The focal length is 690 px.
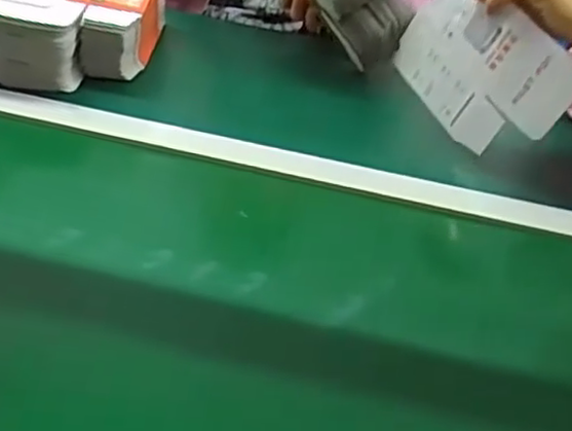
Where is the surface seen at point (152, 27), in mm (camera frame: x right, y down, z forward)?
(-163, -231, 854)

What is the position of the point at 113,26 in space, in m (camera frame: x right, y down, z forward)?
(-0.187, -0.206, 0.759)

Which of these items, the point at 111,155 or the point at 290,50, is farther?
the point at 290,50

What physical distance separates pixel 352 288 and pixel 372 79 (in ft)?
1.490

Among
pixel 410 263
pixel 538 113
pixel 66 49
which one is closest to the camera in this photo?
pixel 538 113

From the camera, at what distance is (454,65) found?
733mm

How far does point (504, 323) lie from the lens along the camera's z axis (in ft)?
2.430

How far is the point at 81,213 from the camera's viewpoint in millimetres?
897

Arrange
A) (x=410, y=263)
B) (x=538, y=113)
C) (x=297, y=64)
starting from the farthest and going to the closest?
1. (x=297, y=64)
2. (x=410, y=263)
3. (x=538, y=113)

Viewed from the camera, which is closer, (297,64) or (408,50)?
(408,50)

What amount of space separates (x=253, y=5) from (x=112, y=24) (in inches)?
14.27

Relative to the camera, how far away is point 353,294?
1.759 feet

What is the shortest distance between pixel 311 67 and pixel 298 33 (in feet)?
0.392

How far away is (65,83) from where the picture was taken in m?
0.761

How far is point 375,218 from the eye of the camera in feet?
2.916

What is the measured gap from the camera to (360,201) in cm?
91.4

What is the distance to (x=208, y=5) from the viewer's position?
1098 millimetres

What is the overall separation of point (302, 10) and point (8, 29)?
0.360 meters

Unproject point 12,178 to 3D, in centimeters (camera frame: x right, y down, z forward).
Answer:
(-32.4, -4.4, 83.8)

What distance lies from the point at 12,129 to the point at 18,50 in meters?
0.114

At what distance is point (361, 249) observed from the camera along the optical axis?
34.85 inches

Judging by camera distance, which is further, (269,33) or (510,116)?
(269,33)

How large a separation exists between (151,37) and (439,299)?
467 millimetres
